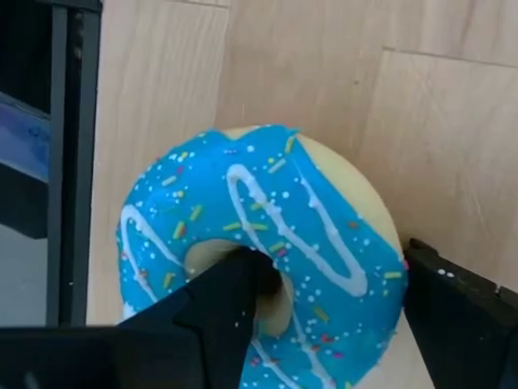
In the wrist camera image, what side-to-side and up-down translation aligns the tool tip with the small blue donut? No need to be exact.
left 1 inch, then up 1 inch
